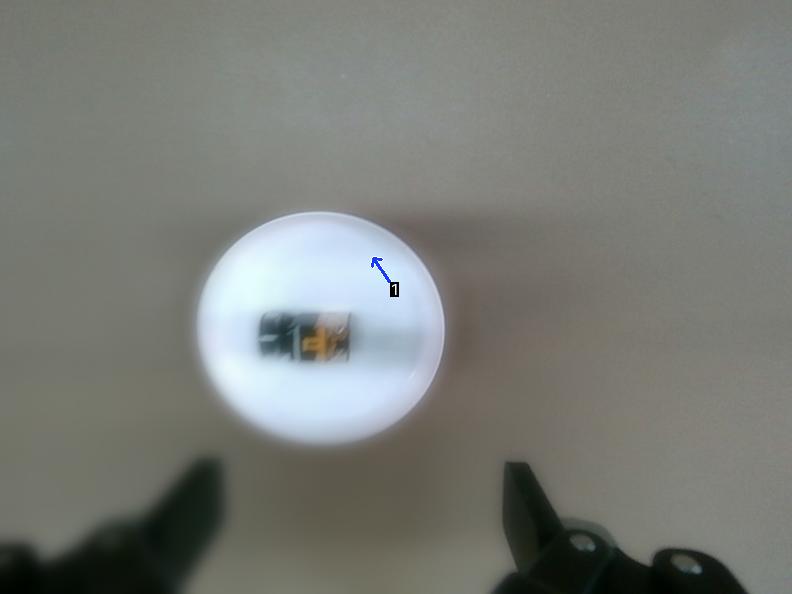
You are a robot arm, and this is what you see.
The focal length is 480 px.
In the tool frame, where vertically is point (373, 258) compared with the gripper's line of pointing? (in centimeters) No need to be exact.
Up 7 cm
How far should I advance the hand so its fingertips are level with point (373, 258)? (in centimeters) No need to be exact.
21 cm
